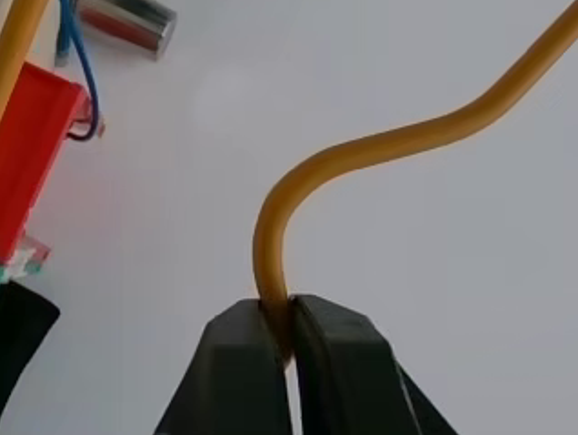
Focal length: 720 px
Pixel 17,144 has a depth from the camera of 0.444 m.
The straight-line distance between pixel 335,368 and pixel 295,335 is 0.017 m.
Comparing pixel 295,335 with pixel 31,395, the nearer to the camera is pixel 295,335.
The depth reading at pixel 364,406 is 0.070 m.
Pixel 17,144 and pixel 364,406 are 0.421 m apart.
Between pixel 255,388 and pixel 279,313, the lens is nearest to pixel 255,388.
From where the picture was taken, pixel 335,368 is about 0.074 m away.
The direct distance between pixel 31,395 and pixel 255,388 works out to 0.628 m.
